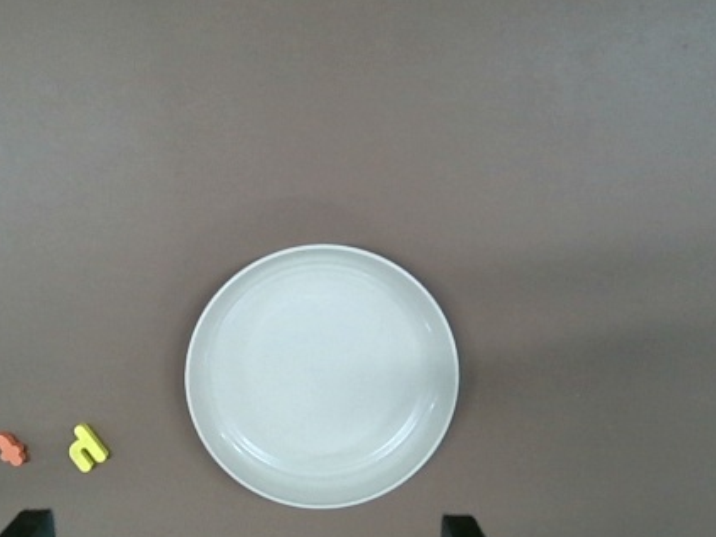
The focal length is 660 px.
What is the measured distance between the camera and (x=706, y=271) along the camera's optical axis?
1.683 ft

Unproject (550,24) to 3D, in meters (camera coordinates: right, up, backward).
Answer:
(0.134, 0.171, -0.479)

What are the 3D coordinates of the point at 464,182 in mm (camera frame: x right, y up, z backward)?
(76, 62, -486)

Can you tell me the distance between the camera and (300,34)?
462 millimetres

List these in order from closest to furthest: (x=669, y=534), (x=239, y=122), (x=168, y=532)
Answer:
(x=239, y=122) < (x=168, y=532) < (x=669, y=534)

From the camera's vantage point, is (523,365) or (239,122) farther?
(523,365)

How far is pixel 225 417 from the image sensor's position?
1.584ft

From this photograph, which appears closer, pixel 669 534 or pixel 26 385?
pixel 26 385

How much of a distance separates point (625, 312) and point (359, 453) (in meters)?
0.227

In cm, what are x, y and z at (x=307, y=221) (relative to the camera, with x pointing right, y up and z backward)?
(-3.8, 3.4, -47.8)

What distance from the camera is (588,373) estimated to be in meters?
0.514

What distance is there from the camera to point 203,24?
1.491ft

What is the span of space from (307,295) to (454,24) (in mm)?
218

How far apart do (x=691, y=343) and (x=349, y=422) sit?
267 mm

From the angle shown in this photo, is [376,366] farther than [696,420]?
No

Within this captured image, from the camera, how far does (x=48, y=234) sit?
461 mm

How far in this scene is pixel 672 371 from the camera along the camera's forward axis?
0.520m

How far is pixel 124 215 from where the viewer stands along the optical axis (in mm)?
465

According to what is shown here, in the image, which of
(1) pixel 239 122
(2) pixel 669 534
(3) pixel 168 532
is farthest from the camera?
(2) pixel 669 534

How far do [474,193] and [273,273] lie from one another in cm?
15.7

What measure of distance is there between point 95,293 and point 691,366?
0.455m

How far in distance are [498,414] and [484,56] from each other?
264 millimetres

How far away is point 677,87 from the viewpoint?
1.620 feet
